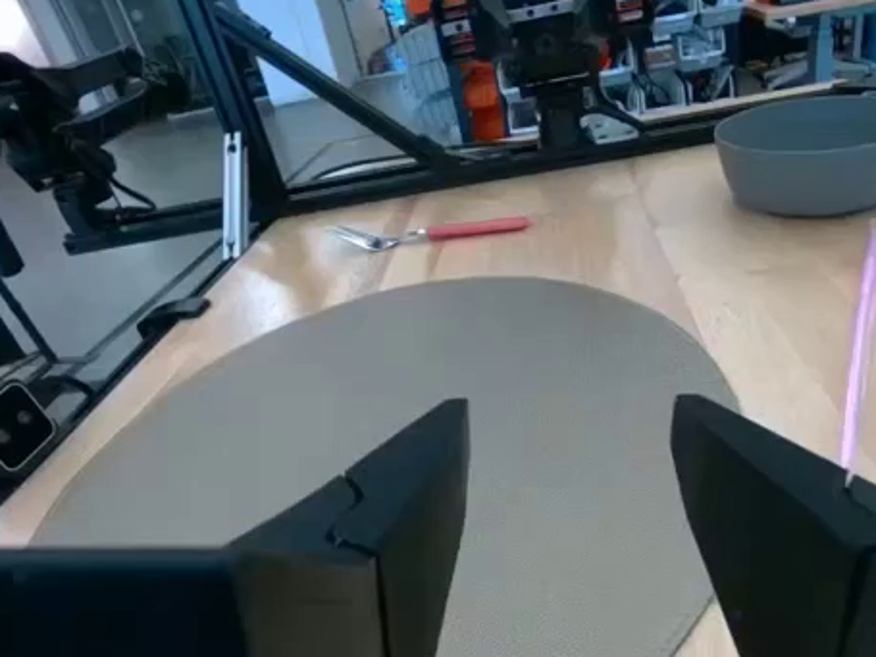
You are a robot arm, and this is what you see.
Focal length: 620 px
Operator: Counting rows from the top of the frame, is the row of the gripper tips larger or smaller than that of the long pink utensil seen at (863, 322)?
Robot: The row number is larger for the gripper tips.
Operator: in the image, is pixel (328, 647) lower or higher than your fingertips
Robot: In the image, pixel (328, 647) appears lower than the fingertips.
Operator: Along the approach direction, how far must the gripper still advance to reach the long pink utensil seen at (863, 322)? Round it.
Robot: Something like 0.25 metres.
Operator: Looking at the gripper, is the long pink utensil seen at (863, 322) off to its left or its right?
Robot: Right, that's it.
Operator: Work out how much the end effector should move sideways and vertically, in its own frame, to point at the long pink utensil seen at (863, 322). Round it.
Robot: It's 0.20 metres to the right and 0.08 metres down in the gripper's frame.
